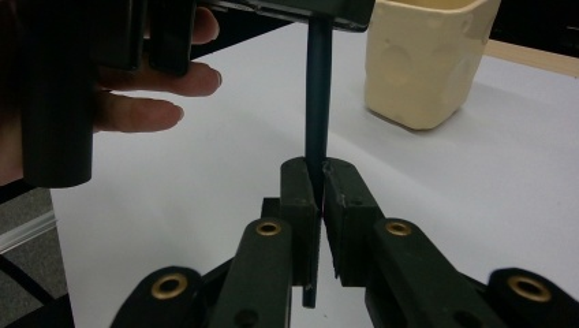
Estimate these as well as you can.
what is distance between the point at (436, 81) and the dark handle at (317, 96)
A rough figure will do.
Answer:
20 cm
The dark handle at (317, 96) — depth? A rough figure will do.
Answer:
8 cm
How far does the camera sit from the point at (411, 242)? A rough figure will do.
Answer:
6 cm
